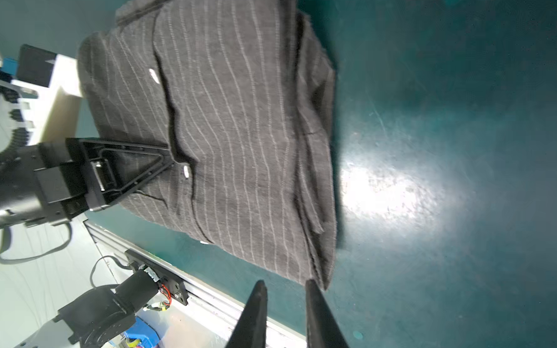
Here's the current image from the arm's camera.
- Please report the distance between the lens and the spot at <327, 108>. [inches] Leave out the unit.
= 5.8
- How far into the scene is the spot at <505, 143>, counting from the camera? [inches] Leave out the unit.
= 4.5
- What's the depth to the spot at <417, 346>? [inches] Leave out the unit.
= 7.8
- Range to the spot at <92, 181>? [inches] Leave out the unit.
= 8.0
